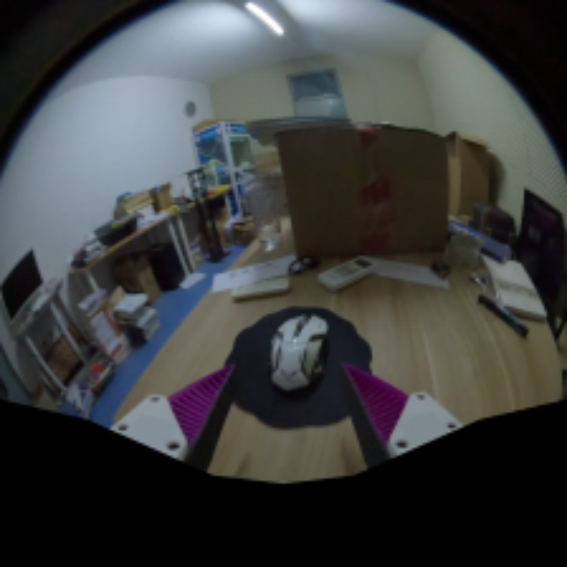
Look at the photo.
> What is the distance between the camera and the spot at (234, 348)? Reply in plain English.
The estimated depth of the spot at (234, 348) from the camera is 0.33 m.
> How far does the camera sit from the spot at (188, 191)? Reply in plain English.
The spot at (188, 191) sits 2.86 m from the camera.
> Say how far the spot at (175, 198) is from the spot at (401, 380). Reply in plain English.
From the spot at (175, 198) to the spot at (401, 380) it is 2.77 m.
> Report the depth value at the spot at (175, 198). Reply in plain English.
The spot at (175, 198) appears at a camera distance of 2.30 m.
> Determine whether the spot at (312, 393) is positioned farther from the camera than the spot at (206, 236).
No.
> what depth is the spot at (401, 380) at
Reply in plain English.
From the lens, the spot at (401, 380) is about 0.22 m away.
